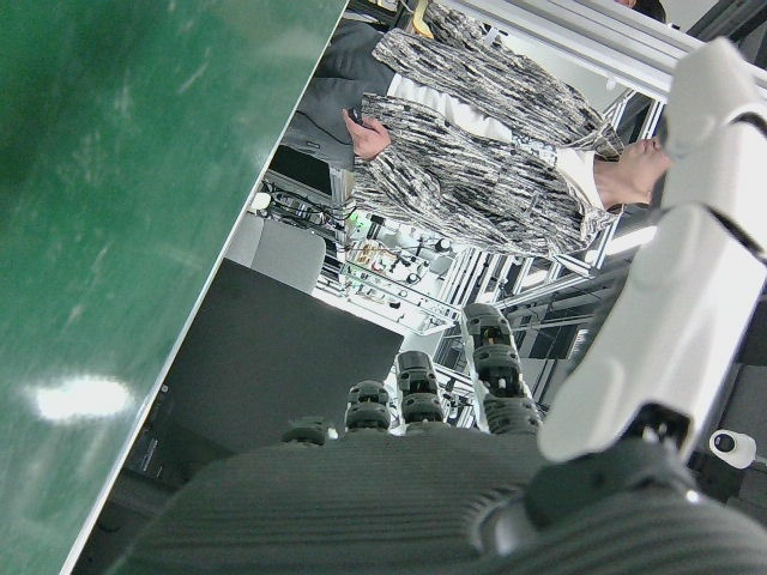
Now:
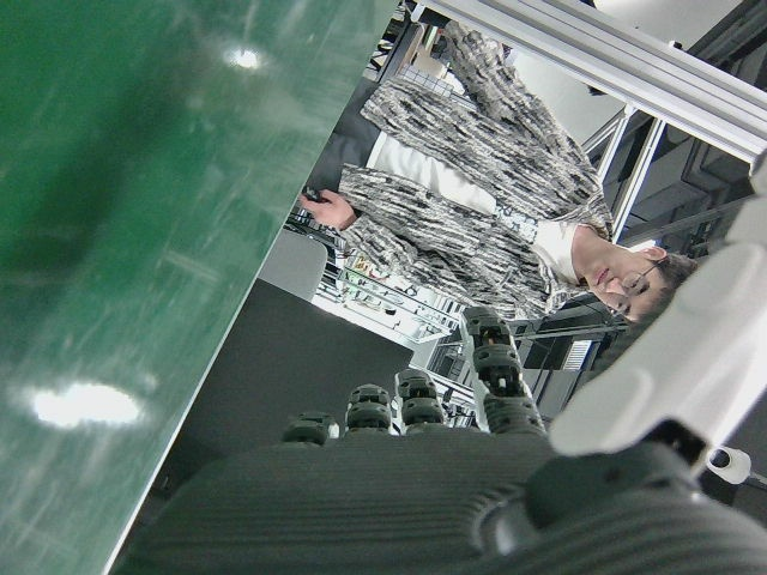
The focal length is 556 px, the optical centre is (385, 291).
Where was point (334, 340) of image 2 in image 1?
[323, 327]
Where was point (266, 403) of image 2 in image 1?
[257, 391]
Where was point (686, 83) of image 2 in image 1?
[665, 55]
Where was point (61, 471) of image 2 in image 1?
[6, 438]
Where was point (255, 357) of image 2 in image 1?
[245, 346]
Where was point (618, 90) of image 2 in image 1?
[598, 65]
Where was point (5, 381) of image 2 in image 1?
out of view
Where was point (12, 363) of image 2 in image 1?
out of view
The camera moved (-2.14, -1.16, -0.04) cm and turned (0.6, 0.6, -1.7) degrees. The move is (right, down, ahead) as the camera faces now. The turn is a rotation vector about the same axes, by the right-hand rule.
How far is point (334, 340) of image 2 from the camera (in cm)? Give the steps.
Match in image 1: (323, 327)
Lens distortion: small
Without the rotation = (323, 327) rotated by (-0.6, -0.6, 1.7) degrees = (316, 331)
Parallax in x = 316 - 334 = -18 px
Pixels from centre = 316 - 385 = -69 px
Depth = (focal length · move right - pixels from centre · move ahead) / parallax = (556 · (-2.14) - (-69) · (-0.04)) / (-18) = (-1189.84 - 2.76) / (-18) = -1192.6 / (-18) = 66.3 cm
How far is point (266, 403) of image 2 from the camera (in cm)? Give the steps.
Match in image 1: (257, 391)
Lens distortion: small
Without the rotation = (257, 391) rotated by (-0.6, -0.6, 1.7) degrees = (248, 393)
Parallax in x = 248 - 266 = -18 px
Pixels from centre = 248 - 385 = -137 px
Depth = (focal length · move right - pixels from centre · move ahead) / parallax = (556 · (-2.14) - (-137) · (-0.04)) / (-18) = (-1189.84 - 5.48) / (-18) = -1195.32 / (-18) = 66.4 cm
